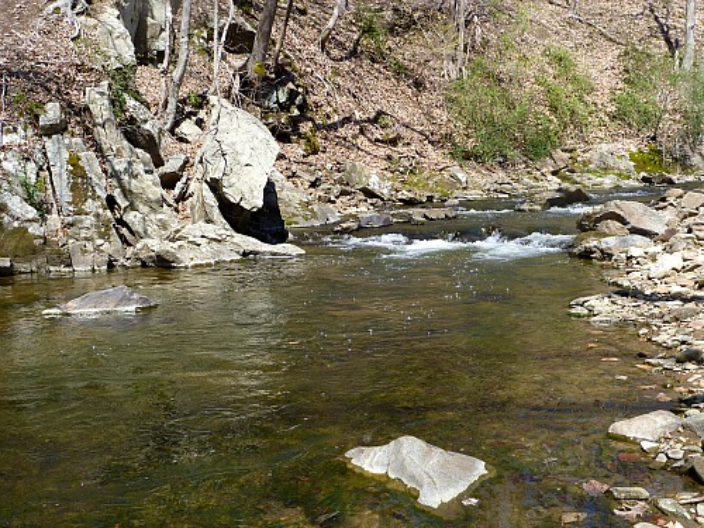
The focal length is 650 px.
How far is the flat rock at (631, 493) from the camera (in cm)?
412.3
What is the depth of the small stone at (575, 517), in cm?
392.6
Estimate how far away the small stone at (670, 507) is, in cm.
390.5
